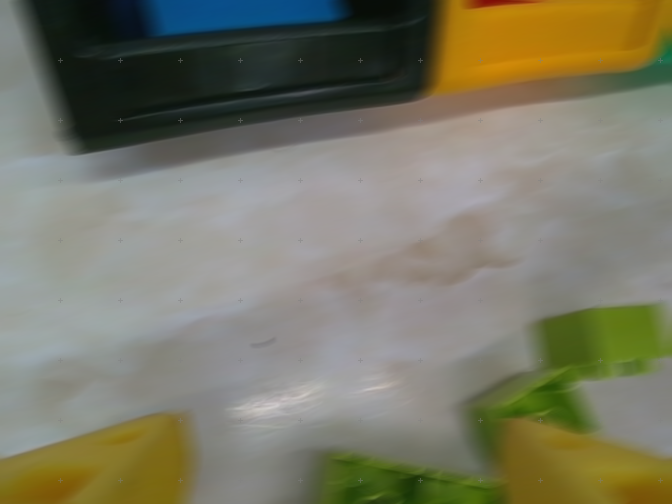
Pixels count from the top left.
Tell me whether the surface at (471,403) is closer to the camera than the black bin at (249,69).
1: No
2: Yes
1
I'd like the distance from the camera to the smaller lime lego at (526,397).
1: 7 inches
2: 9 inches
1
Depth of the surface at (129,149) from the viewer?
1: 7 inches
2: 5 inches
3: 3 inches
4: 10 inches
1
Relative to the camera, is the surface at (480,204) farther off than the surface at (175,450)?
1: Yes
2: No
1
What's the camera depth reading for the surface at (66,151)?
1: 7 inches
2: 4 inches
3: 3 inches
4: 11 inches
1
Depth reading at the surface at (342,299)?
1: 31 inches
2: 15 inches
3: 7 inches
3
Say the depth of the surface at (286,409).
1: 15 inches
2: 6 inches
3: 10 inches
2
